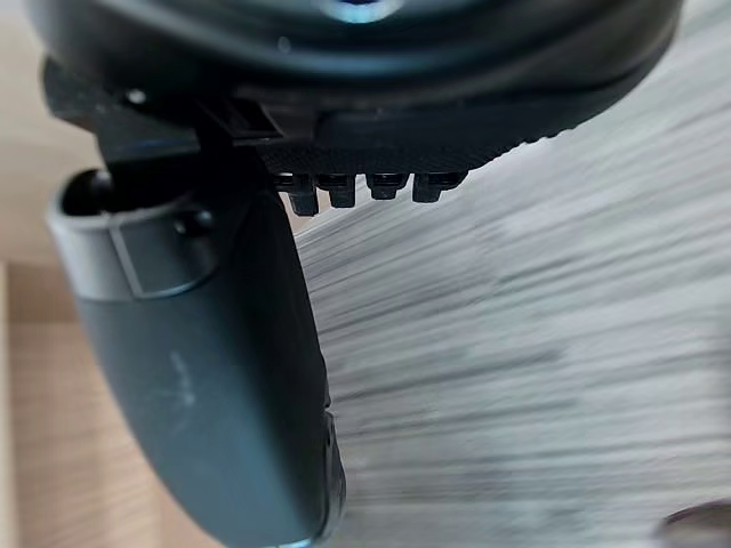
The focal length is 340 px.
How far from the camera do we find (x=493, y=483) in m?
0.531

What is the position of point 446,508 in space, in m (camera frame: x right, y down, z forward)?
(0.122, 0.379, 0.565)

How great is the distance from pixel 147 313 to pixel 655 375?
577mm

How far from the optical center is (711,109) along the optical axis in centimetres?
44.4

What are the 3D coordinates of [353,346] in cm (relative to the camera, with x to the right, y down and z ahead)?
(-3.7, 13.7, 69.1)

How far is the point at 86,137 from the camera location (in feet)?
1.294

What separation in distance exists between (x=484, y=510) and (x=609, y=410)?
243 mm

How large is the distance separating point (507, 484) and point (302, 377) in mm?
582

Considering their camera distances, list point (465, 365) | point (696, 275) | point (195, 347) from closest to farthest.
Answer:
point (195, 347), point (696, 275), point (465, 365)

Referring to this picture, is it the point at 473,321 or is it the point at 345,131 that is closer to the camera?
the point at 345,131

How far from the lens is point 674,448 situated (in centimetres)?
42.8

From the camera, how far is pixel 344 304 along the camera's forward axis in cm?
71.3

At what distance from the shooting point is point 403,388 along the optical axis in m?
0.626

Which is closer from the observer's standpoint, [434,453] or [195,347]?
[195,347]

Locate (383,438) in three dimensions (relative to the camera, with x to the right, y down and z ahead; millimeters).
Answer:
(21, 297, 637)

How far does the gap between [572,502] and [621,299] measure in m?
0.290

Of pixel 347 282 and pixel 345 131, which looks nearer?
pixel 345 131

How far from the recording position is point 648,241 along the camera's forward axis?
466mm

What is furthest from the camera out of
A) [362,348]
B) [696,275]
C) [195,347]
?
[362,348]

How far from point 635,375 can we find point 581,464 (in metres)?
0.143

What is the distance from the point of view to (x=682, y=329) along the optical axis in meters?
0.438

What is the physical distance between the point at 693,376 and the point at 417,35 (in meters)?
0.574

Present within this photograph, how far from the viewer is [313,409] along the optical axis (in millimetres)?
75
